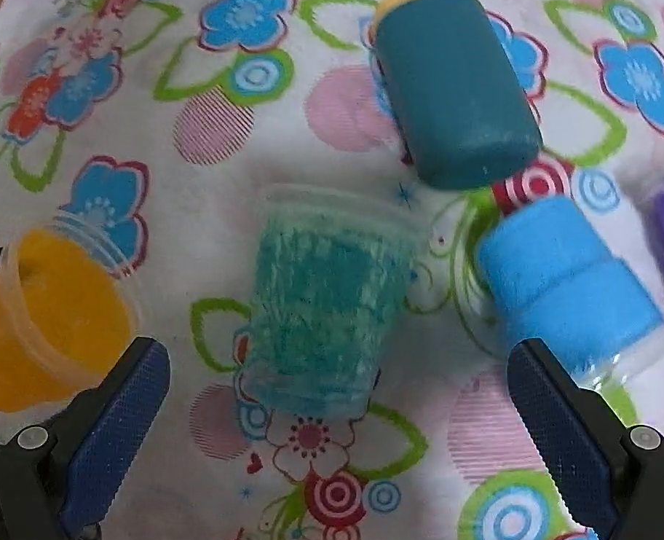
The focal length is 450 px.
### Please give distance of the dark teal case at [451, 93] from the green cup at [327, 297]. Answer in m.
Best guess: 0.110 meters.

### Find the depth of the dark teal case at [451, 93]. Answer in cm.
Around 18.9 centimeters.

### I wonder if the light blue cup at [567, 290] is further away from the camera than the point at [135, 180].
nope

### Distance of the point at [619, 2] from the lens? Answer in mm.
253 millimeters.

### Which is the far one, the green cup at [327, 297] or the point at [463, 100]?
That would be the point at [463, 100].

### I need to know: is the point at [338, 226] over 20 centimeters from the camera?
nope

